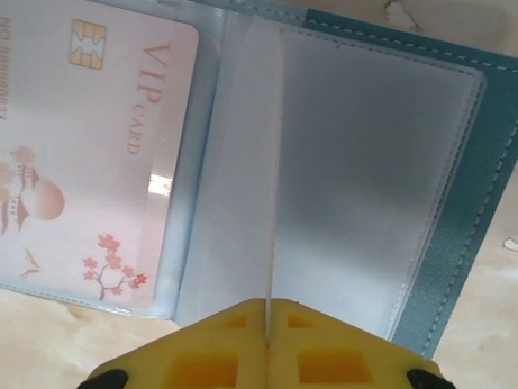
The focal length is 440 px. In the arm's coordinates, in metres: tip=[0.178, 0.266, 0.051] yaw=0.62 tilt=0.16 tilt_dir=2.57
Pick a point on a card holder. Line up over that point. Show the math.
Card holder: at (491, 161)
Spot straight below the gripper: (275, 244)
Offset right in the image ~ 0.058 m
Offset up in the image ~ 0.024 m
Image right, in the arm's axes = (cos(yaw), sin(yaw)) = (cos(0.62), sin(0.62)) = (0.814, 0.581)
Image up, in the arm's axes = (-sin(yaw), cos(yaw)) = (-0.581, 0.814)
Move = offset right * image right + offset up * image up = 0.058 * (0.814, 0.581) + 0.024 * (-0.581, 0.814) = (0.033, 0.053) m
Goal = tip + move = (0.178, 0.266) + (0.033, 0.053) = (0.211, 0.319) m
Distance to move = sqrt(0.033**2 + 0.053**2) = 0.062 m
Lined up already (within 0.02 m)? 0.062 >= 0.02, so no
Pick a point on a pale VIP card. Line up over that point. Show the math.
Pale VIP card: at (87, 161)
Spot straight below the gripper: (275, 244)
Offset right in the image ~ -0.053 m
Offset up in the image ~ 0.023 m
Image right, in the arm's axes = (cos(yaw), sin(yaw)) = (cos(0.62), sin(0.62)) = (0.814, 0.581)
Image up, in the arm's axes = (-sin(yaw), cos(yaw)) = (-0.581, 0.814)
Move = offset right * image right + offset up * image up = -0.053 * (0.814, 0.581) + 0.023 * (-0.581, 0.814) = (-0.057, -0.012) m
Goal = tip + move = (0.178, 0.266) + (-0.057, -0.012) = (0.121, 0.254) m
Distance to move = sqrt((-0.057)**2 + (-0.012)**2) = 0.058 m
Lined up already (within 0.02 m)? 0.058 >= 0.02, so no
